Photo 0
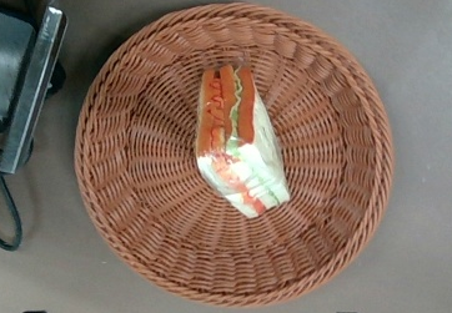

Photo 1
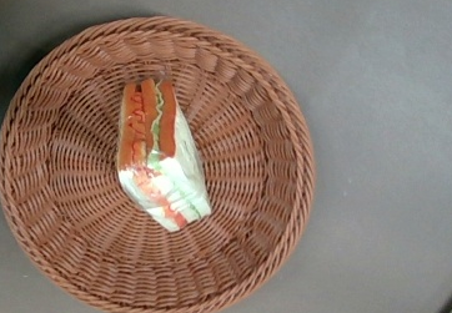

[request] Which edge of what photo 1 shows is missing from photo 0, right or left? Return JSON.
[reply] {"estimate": "right"}
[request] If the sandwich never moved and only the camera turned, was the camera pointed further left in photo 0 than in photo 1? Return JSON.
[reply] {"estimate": "yes"}
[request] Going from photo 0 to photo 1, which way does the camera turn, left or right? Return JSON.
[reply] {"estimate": "right"}
